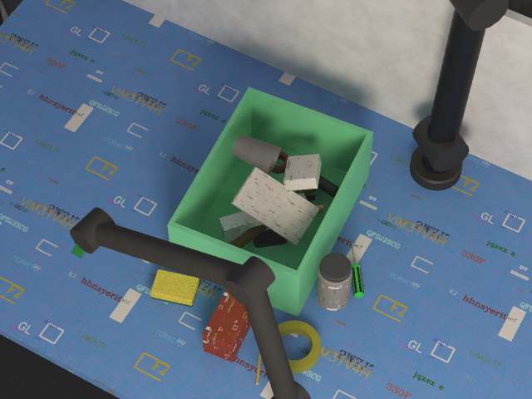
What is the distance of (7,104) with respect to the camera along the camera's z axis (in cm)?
310.9

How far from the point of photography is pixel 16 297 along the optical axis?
9.256 ft

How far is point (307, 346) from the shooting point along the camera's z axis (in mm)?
2758

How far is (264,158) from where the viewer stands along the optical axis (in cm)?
280.9

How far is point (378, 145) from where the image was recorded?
3045 mm

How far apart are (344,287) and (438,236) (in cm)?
30.3

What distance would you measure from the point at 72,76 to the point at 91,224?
0.870 meters

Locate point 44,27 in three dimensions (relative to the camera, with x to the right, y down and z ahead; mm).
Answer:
(-547, -426, 3242)

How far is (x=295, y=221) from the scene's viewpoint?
282.9cm

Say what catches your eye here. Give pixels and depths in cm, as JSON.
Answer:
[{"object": "jar", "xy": [334, 282], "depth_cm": 270.2}]

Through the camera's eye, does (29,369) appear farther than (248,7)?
Yes

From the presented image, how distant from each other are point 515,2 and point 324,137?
1.708 m

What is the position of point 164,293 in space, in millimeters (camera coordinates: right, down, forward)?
(-217, 199, 2795)

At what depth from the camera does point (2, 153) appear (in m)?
3.030

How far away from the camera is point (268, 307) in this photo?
226.9 cm

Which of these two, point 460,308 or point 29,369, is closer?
point 460,308

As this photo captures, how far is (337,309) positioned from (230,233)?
0.285 m

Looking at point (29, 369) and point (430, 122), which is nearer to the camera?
point (430, 122)
